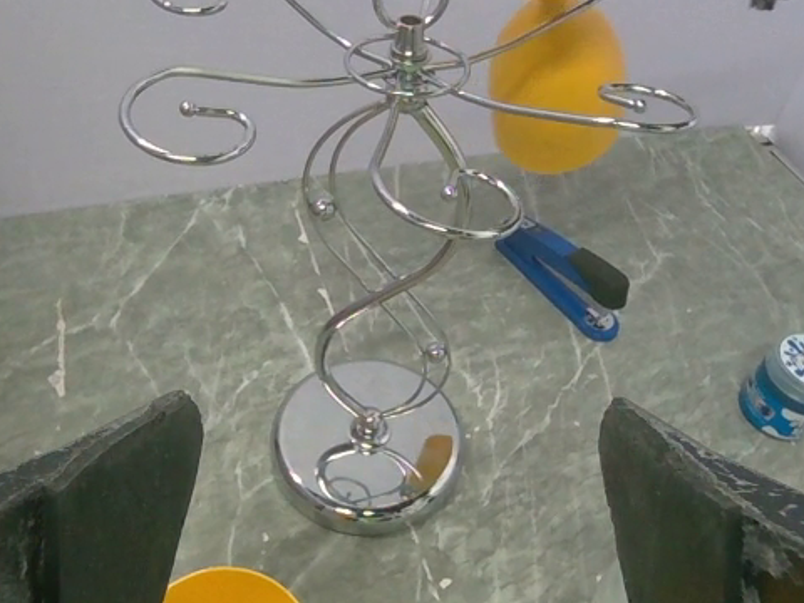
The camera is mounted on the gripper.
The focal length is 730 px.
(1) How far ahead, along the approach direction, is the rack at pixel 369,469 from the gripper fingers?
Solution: 16.7 centimetres.
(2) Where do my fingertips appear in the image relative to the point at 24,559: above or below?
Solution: Above.
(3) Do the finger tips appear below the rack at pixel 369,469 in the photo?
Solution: No.
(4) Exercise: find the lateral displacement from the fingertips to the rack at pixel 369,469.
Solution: Left 3.8 centimetres.
